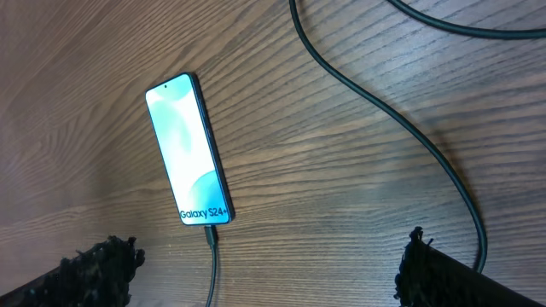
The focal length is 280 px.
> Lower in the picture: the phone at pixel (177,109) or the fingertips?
the fingertips
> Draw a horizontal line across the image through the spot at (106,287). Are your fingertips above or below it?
above
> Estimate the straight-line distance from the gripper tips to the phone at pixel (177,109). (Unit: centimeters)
22.8 cm
